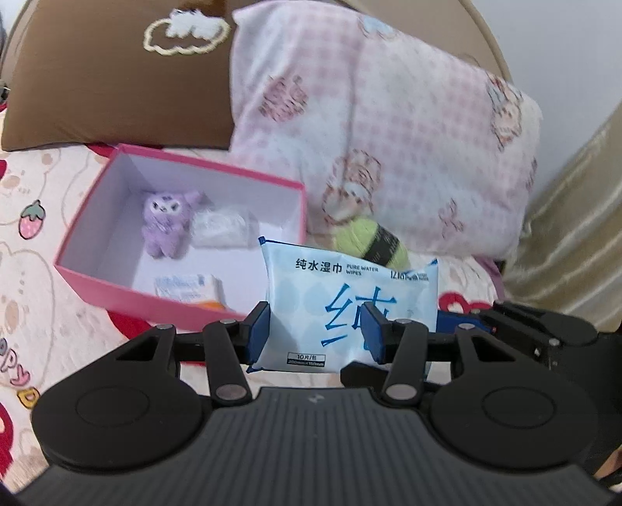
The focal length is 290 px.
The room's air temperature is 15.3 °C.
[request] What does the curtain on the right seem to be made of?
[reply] It seems to be made of a shiny, satin-like fabric.
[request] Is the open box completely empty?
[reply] No, there are a few things inside it.
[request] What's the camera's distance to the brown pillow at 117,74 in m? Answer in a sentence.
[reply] The image puts the brown pillow at 117,74 at a depth of 0.358m.
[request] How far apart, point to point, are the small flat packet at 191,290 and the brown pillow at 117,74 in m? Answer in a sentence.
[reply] A straight line from the small flat packet at 191,290 to the brown pillow at 117,74 would be 0.401m long.
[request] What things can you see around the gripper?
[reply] Two pillows, an open box, a purple toy, packets, a green roundish item, a curtain
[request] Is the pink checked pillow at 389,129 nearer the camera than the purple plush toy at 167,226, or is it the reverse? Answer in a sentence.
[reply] Checking the pink checked pillow at 389,129 against the purple plush toy at 167,226, the one with less depth is the purple plush toy.
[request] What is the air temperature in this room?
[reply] 15.3 °C
